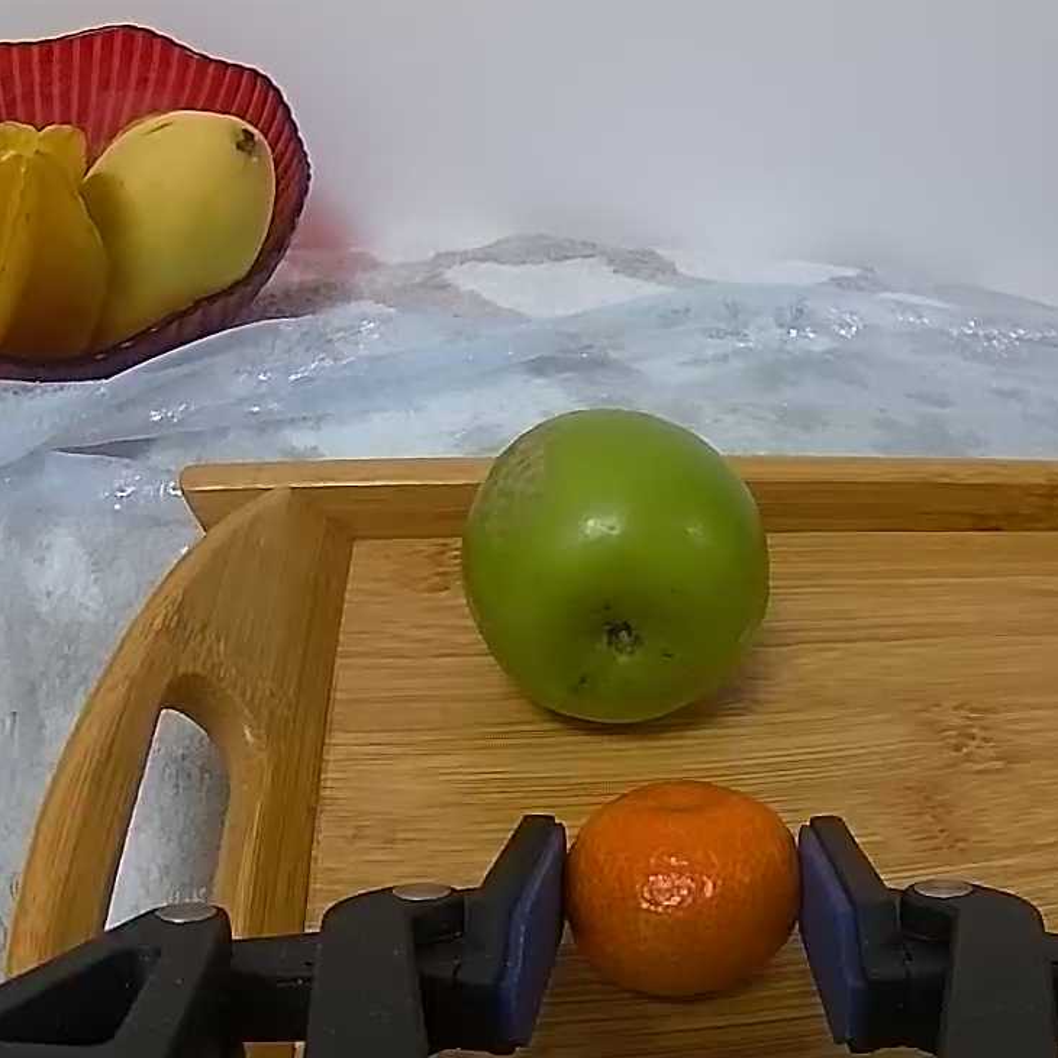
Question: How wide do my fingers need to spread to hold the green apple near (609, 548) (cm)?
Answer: Approximately 5.5 cm.

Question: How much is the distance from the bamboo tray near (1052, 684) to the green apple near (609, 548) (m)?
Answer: It comes to 0.112 m.

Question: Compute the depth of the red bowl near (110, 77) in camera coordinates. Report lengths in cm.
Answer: About 41.5 cm from the camera.

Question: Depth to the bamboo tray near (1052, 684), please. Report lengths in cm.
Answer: Maybe 23.6 cm.

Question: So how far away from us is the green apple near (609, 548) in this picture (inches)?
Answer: That's 7.3 in.

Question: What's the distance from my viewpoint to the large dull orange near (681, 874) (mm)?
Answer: It's 140 mm away.

